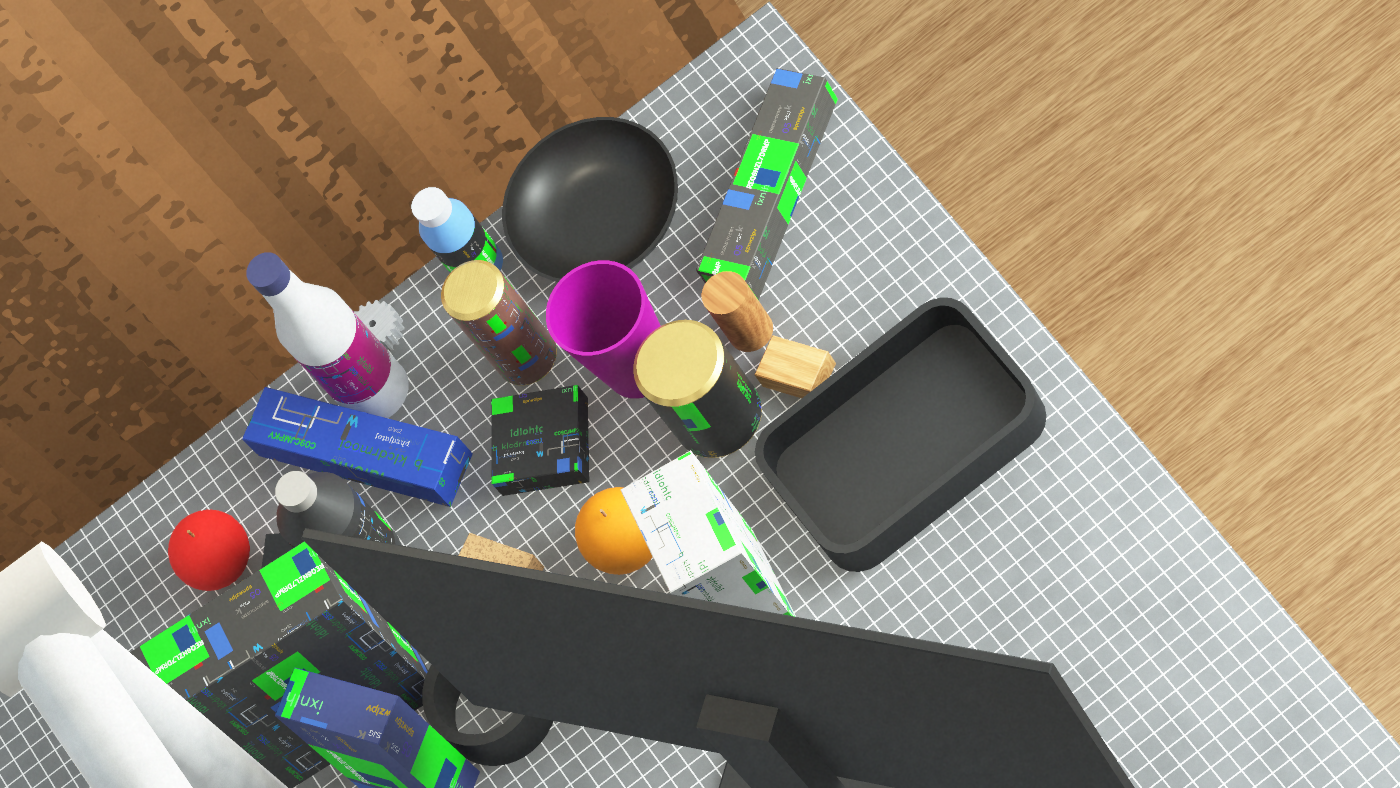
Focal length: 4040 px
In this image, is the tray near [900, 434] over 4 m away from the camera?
no
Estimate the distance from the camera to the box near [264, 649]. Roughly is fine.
3.0 m
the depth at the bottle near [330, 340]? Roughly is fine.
3.2 m
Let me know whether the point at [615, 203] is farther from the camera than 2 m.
yes
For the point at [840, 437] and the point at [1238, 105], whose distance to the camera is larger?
the point at [1238, 105]
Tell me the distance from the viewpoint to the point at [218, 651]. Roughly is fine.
3.0 m
